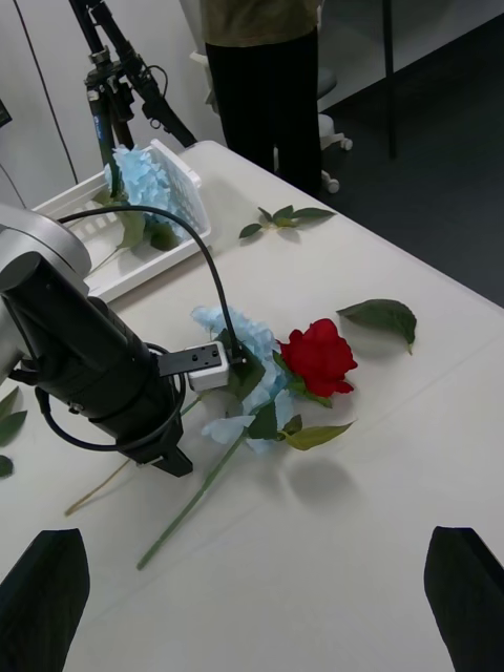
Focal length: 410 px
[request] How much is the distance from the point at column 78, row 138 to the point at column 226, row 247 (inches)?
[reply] 72.3
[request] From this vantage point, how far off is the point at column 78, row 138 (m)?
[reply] 2.102
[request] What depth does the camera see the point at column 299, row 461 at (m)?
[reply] 0.427
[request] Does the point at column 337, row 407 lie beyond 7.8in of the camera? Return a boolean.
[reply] true
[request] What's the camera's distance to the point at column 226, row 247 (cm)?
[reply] 71.2
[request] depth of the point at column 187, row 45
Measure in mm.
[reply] 2064
